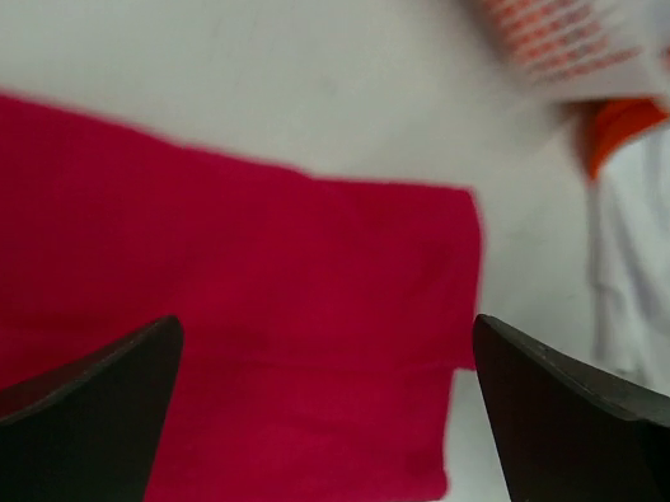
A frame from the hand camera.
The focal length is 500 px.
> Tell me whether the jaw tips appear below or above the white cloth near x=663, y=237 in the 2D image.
In the 2D image, the jaw tips are below the white cloth near x=663, y=237.
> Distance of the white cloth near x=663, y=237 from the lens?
In this image, the depth of the white cloth near x=663, y=237 is roughly 0.379m.
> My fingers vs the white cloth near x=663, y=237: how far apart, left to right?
The side-to-side move that centers the gripper on the white cloth near x=663, y=237 is 0.256m right.
